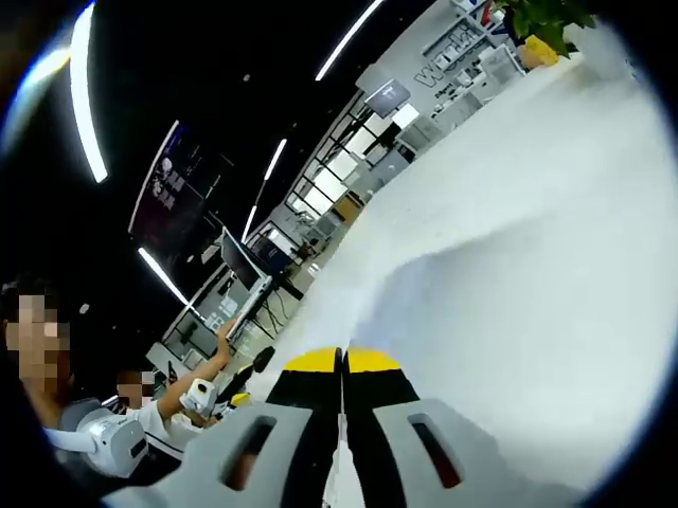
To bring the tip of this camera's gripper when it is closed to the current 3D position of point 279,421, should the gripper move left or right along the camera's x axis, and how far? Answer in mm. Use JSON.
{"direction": "left", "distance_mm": 30}

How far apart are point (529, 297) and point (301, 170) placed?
5.617m

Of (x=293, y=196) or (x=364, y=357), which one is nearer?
(x=364, y=357)

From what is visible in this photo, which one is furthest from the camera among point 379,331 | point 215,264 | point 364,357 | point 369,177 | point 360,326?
point 215,264

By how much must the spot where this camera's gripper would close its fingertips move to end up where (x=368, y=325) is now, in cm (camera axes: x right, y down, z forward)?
(3.2, 6.1, 20.3)

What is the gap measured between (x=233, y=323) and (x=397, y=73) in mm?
5402

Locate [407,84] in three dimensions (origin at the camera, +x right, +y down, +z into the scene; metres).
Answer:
(1.494, -3.709, 3.769)

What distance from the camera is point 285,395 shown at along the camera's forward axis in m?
0.067

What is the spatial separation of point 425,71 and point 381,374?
543.9 centimetres

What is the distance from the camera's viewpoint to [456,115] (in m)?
1.970

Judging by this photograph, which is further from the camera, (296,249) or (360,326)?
(296,249)

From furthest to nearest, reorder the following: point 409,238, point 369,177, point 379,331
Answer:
point 369,177, point 409,238, point 379,331

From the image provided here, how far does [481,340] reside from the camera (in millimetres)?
152

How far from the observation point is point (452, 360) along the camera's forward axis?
0.163 m

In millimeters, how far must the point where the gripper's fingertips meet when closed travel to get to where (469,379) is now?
103

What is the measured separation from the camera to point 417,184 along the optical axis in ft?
2.271

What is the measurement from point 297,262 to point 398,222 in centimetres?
485.1

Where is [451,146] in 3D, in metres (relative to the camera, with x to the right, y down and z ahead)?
(0.406, -0.380, 0.674)

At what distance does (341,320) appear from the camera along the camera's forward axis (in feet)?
1.395

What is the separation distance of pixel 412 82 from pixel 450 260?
5.271 m

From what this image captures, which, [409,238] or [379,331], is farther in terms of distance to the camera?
[409,238]

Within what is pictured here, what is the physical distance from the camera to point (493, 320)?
0.511ft

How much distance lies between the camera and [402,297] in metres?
0.311

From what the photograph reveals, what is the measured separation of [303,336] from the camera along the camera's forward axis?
1.730 feet

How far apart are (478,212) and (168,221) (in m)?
1.009

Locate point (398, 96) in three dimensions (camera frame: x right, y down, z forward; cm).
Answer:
(79.1, -207.5, 240.4)

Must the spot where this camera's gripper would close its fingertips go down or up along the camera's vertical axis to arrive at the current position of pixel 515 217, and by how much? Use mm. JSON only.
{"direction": "up", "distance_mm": 96}
